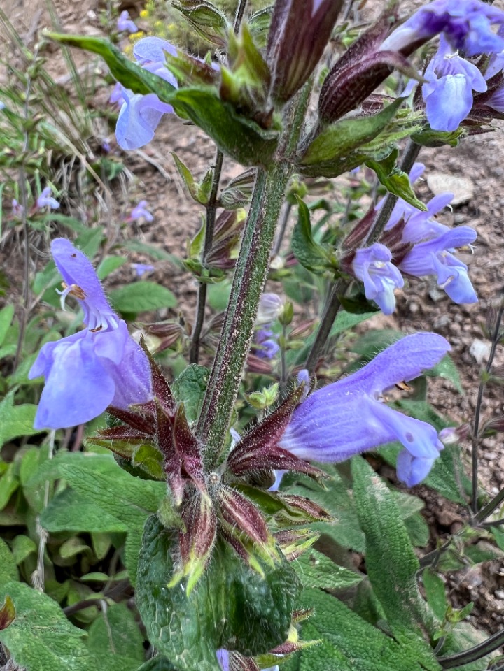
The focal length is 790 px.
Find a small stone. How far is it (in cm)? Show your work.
Location: (451, 186)
Endpoints: (427, 178), (473, 194)
Size in pixels = sqrt((473 - 427)^2 + (194 - 178)^2) = 49 px
Actual size: about 2.3 cm
Distance from the camera = focal length * actual size / size in pixels = 790 * 2.3 / 49 = 37.1 cm
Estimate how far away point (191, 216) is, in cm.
41.4
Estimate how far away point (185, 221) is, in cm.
41.2
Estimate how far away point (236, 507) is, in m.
0.12
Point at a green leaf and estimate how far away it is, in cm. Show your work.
Location: (120, 66)
Endpoints: (47, 31), (171, 96)
Size in pixels = sqrt((171 - 47)^2 + (96 - 31)^2) = 140 px
Actual size: about 1.8 cm
Distance from the camera = focal length * actual size / size in pixels = 790 * 1.8 / 140 = 10.2 cm
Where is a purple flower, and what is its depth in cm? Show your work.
Location: (87, 354)
Endpoints: (80, 251), (90, 419)
Size in pixels = sqrt((90 - 80)^2 + (419 - 251)^2) = 168 px
Actual size: about 2.5 cm
Distance from the camera = focal length * actual size / size in pixels = 790 * 2.5 / 168 = 11.8 cm
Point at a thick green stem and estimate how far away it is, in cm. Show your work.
Location: (243, 307)
Endpoints: (207, 463), (276, 163)
Size in pixels = sqrt((276 - 207)^2 + (463 - 163)^2) = 308 px
Actual size: about 4.8 cm
Distance from the camera = focal length * actual size / size in pixels = 790 * 4.8 / 308 = 12.3 cm
